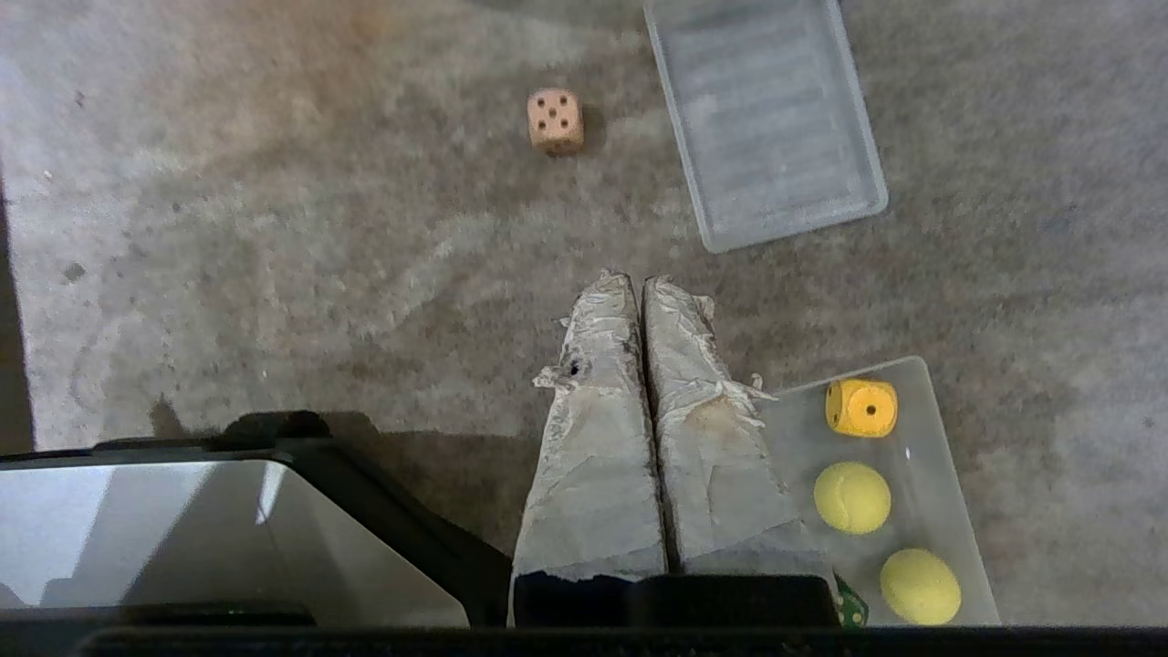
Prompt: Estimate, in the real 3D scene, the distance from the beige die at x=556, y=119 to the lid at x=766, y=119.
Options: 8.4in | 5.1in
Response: 8.4in

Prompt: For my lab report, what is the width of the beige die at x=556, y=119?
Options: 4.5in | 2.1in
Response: 2.1in

